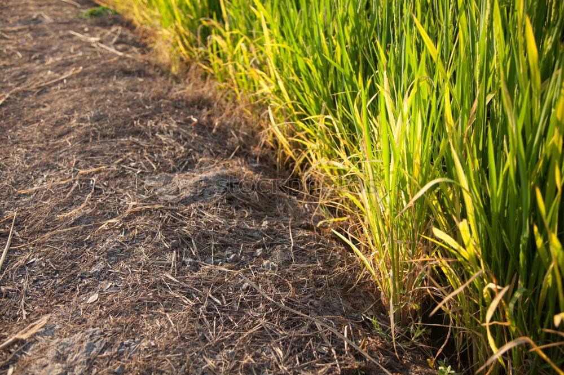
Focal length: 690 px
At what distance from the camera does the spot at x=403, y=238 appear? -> 2.34 m
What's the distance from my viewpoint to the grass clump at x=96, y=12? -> 4.15 m
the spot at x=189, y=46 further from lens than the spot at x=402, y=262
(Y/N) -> Y
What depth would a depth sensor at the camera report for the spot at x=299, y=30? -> 2.78 m
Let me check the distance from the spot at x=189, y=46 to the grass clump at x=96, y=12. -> 1.02 m
